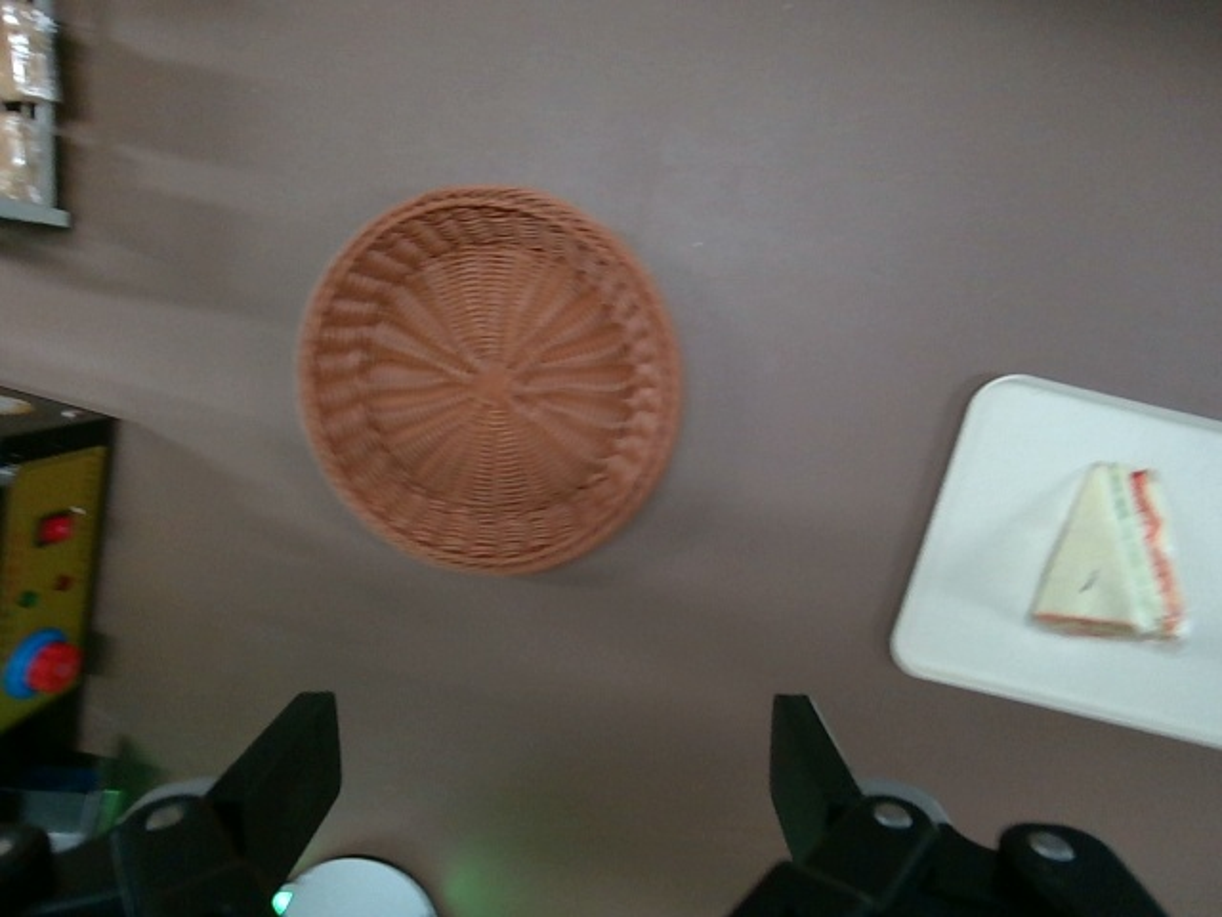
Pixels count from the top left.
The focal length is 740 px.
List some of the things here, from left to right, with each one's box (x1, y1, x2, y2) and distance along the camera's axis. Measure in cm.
gray metal rack: [0, 0, 71, 227], 56.2 cm
yellow control box: [0, 388, 113, 732], 57.1 cm
brown wicker basket: [300, 187, 680, 573], 60.0 cm
white rectangular tray: [892, 376, 1222, 747], 60.0 cm

